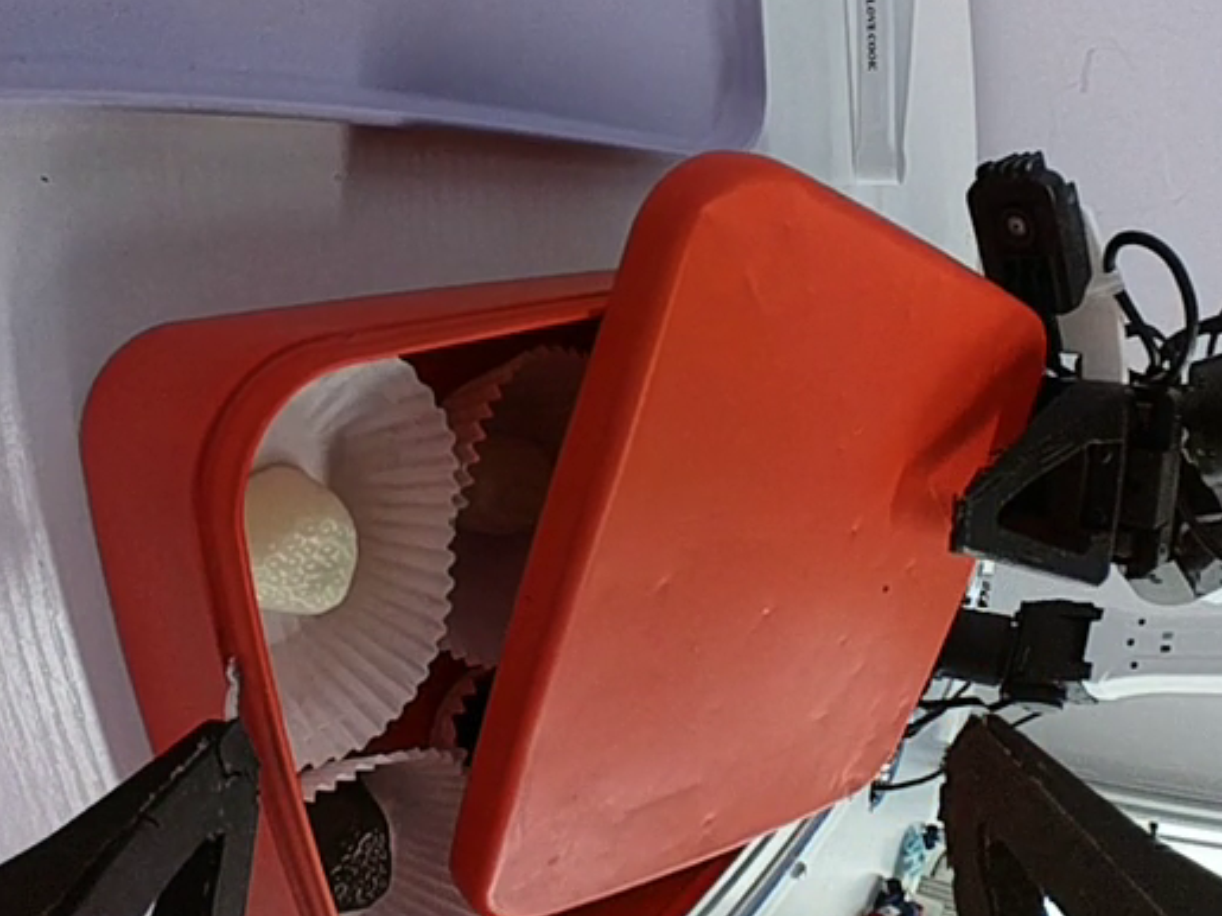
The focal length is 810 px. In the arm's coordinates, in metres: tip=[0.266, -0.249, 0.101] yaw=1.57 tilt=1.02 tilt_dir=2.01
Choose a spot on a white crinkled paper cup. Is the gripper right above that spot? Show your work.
White crinkled paper cup: at (399, 461)
Spot straight below the gripper: (216, 605)
Gap right in the picture ~ 0.033 m
Gap up in the picture ~ 0.028 m
Picture right, in the arm's axes = (cos(yaw), sin(yaw)) = (cos(1.57), sin(1.57)) = (0.001, 1.000)
Picture up, in the arm's axes = (-sin(yaw), cos(yaw)) = (-1.000, 0.001)
Move = gap right * picture right + gap up * picture up = 0.033 * (0.001, 1.000) + 0.028 * (-1.000, 0.001) = (-0.028, 0.033) m
Goal = tip + move = (0.266, -0.249) + (-0.028, 0.033) = (0.238, -0.216) m
Distance to move = sqrt((-0.028)**2 + 0.033**2) = 0.043 m
Lined up (within 0.02 m)? 0.043 >= 0.02, so no
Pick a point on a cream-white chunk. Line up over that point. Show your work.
Cream-white chunk: at (304, 542)
Spot straight below the gripper: (216, 605)
Gap right in the picture ~ 0.011 m
Gap up in the picture ~ 0.015 m
Picture right, in the arm's axes = (cos(yaw), sin(yaw)) = (cos(1.57), sin(1.57)) = (0.001, 1.000)
Picture up, in the arm's axes = (-sin(yaw), cos(yaw)) = (-1.000, 0.001)
Move = gap right * picture right + gap up * picture up = 0.011 * (0.001, 1.000) + 0.015 * (-1.000, 0.001) = (-0.015, 0.011) m
Goal = tip + move = (0.266, -0.249) + (-0.015, 0.011) = (0.251, -0.238) m
Distance to move = sqrt((-0.015)**2 + 0.011**2) = 0.019 m
Lined up to begin with (within 0.02 m)? 0.019 < 0.02, so yes
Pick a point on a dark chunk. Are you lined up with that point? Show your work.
Dark chunk: at (352, 848)
Spot straight below the gripper: (216, 605)
Gap right in the picture ~ 0.016 m
Gap up in the picture ~ -0.063 m
Picture right, in the arm's axes = (cos(yaw), sin(yaw)) = (cos(1.57), sin(1.57)) = (0.001, 1.000)
Picture up, in the arm's axes = (-sin(yaw), cos(yaw)) = (-1.000, 0.001)
Move = gap right * picture right + gap up * picture up = 0.016 * (0.001, 1.000) + (-0.063) * (-1.000, 0.001) = (0.063, 0.016) m
Goal = tip + move = (0.266, -0.249) + (0.063, 0.016) = (0.329, -0.233) m
Distance to move = sqrt(0.063**2 + 0.016**2) = 0.065 m
Lined up (within 0.02 m)? 0.065 >= 0.02, so no
